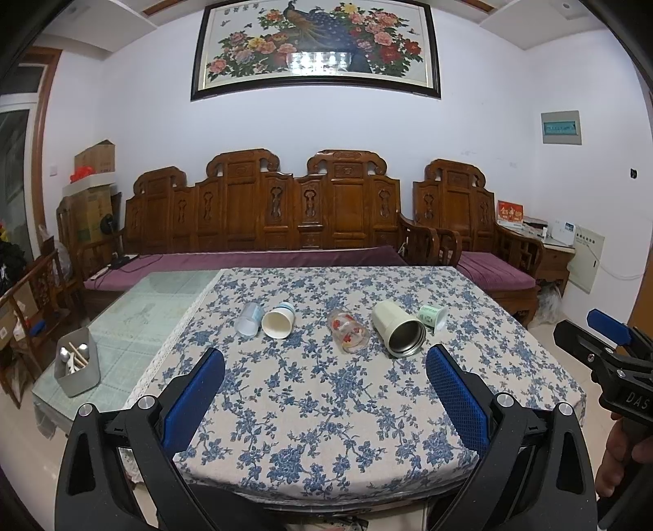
Say the depth of the surface at (123, 223). Give it in feet. Roughly is fine. -> The surface at (123, 223) is at a depth of 5 ft.
What's the distance from my viewpoint to the surface at (153, 197), in feet? Roughly is fine. -> The surface at (153, 197) is at a depth of 5 ft.
The surface at (147, 222) is how far from the camera, in feet? Roughly is fine. -> The photo places the surface at (147, 222) at a depth of 5 ft.
What distance is the surface at (243, 117) from the camera at, in feet? Roughly is fine. -> The estimated depth of the surface at (243, 117) from the camera is 5 ft.
Along the optical axis, what's the offset from the surface at (416, 452) to the surface at (412, 262), in feet? Roughly is fine. -> In this image, the surface at (412, 262) is behind the surface at (416, 452) by roughly 3 ft.
What is the Euclidean distance between the surface at (412, 262) and the surface at (153, 197), in feet? Roughly is fine. -> Measured in 3D, the distance from the surface at (412, 262) to the surface at (153, 197) is 6 ft.
Measure the straight-line distance from the surface at (243, 117) to the surface at (123, 223). Give it in feet. Roughly is fine. -> The vector from the surface at (243, 117) to the surface at (123, 223) has a length of 4 ft.
